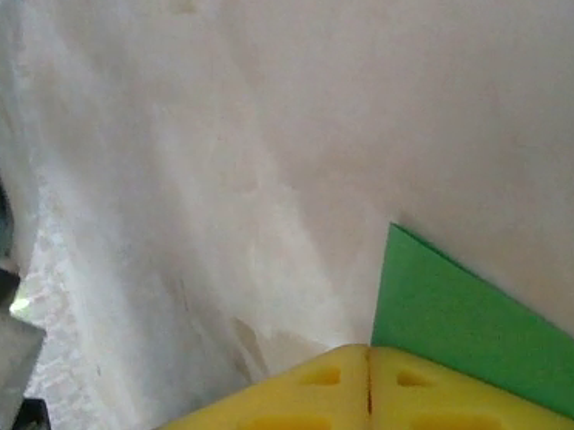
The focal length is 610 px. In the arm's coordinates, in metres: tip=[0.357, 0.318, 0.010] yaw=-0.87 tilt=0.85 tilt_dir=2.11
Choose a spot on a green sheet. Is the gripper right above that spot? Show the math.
Green sheet: pixel (438, 313)
Where the gripper would land: (382, 371)
Offset right in the picture ≈ 0.012 m
Offset up in the picture ≈ 0.017 m
Picture right, in the arm's axes = (cos(yaw), sin(yaw)) = (cos(-0.87), sin(-0.87)) = (0.645, -0.764)
Picture up, in the arm's axes = (-sin(yaw), cos(yaw)) = (0.764, 0.645)
Move = offset right × picture right + offset up × picture up = 0.012 × (0.645, -0.764) + 0.017 × (0.764, 0.645) = (0.021, 0.002) m
New position = tip + move = (0.357, 0.318) + (0.021, 0.002) = (0.378, 0.320) m
Length of the move = √(0.021² + 0.002²) = 0.021 m
Lined up (within 0.02 m)? 0.021 ≥ 0.02, so no
